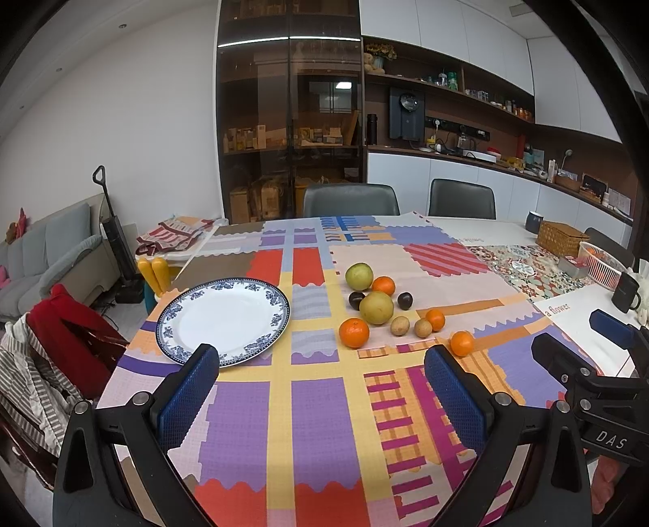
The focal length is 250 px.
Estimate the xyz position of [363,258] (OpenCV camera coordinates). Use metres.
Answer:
(0.096, -0.041, 0.569)

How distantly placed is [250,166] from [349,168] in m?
0.628

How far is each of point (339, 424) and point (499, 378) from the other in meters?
0.222

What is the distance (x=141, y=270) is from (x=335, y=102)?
1.540 meters

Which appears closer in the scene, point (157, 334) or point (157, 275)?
point (157, 334)

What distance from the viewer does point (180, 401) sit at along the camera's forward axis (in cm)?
6.9

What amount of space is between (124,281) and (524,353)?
248.3 cm

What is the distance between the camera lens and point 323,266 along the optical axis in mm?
530

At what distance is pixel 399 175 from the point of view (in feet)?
4.256

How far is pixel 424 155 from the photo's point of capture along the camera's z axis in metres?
1.251

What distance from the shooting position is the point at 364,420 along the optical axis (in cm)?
22.9

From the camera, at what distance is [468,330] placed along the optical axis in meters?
0.340

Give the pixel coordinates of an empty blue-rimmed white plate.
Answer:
(191, 350)

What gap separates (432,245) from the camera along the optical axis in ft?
2.080

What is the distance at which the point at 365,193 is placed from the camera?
2.978 ft

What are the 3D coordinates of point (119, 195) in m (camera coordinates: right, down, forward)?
(-1.648, -0.657, 1.463)

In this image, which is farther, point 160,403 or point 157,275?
point 157,275

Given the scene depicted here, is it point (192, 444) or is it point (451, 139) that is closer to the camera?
point (192, 444)
